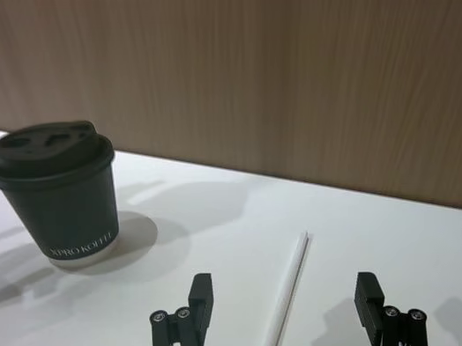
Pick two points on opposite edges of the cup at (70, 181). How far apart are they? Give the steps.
True size ≈ 9.1 cm
Edge pixels: (21, 220), (113, 149)
Size in pixels = √((113 - 21)² + (220 - 149)²) = 116 px
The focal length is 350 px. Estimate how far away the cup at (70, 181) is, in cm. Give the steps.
Distance = focal length × true size / size in pixels = 350 × 9.1 / 116 = 27.5 cm
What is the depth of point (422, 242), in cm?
34.5
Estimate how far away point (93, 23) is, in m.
0.388
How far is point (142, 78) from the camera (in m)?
0.416
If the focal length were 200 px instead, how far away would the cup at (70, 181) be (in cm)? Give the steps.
Distance = focal length × true size / size in pixels = 200 × 9.1 / 116 = 15.7 cm
